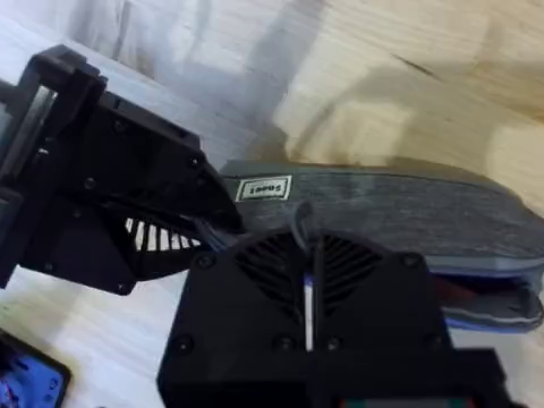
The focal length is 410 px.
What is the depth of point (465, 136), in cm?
28.7
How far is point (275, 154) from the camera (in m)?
0.316
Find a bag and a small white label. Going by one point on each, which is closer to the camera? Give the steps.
Bag: at (433, 211), depth ~ 23.7 cm
Small white label: at (257, 188), depth ~ 26.6 cm
Compare the depths: 23.7 < 26.6
Closer to the camera: bag
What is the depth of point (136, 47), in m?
0.320
